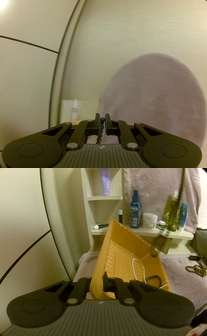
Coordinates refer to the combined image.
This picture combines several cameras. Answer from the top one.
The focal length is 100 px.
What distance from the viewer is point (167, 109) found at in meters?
0.26

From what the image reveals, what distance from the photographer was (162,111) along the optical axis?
0.27 metres

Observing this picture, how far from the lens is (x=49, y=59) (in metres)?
0.55

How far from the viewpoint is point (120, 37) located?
43.9 cm

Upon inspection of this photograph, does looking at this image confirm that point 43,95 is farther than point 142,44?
Yes

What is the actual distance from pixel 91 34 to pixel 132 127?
584 millimetres

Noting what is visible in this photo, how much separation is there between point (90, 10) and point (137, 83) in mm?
661

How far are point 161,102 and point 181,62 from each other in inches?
6.03

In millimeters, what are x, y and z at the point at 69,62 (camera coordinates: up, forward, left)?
(142, 620, 211)

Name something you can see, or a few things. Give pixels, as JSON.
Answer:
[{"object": "dark bead necklace", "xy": [101, 128]}]

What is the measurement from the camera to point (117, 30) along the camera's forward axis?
0.45 meters

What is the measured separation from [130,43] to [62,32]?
1.530 ft

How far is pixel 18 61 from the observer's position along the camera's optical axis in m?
0.39

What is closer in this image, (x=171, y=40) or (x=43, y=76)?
(x=171, y=40)

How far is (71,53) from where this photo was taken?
62.9cm

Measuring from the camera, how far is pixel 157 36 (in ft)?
1.10

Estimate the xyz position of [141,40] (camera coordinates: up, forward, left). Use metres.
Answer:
(0.179, 0.374, -0.154)

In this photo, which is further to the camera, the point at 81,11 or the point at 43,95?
the point at 81,11
